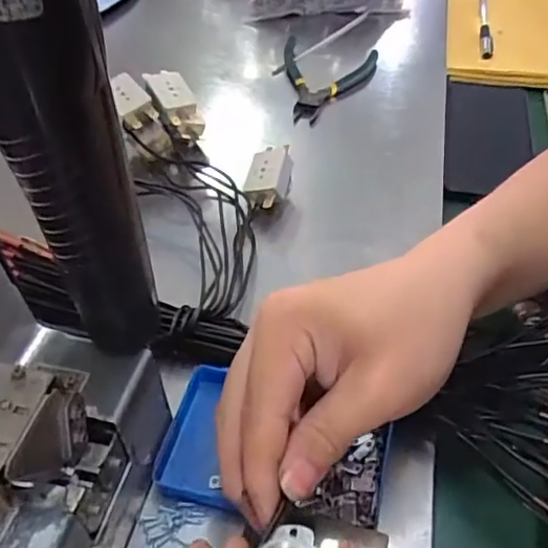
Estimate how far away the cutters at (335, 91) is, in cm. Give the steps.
Edges: (283, 67), (376, 67)
Real span ≈ 8.5 cm
Apparent span = 376 − 283 = 93 px
Focal length ≈ 600 px
Distance from the camera = focal length × real span / apparent span = 600 × 8.5 / 93 = 54.8 cm
